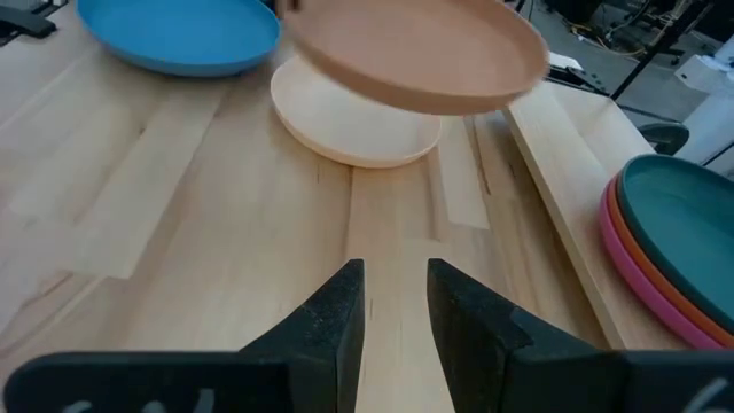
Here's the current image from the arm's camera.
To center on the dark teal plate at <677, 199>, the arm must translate right.
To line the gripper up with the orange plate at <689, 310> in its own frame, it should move 8 in to the right and 3 in down.
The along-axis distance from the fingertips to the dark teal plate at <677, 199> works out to 9 in.
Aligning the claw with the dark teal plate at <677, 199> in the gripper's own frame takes 11 in to the right and 2 in down.
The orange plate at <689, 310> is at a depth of 9 in.
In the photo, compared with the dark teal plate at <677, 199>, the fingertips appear lower.
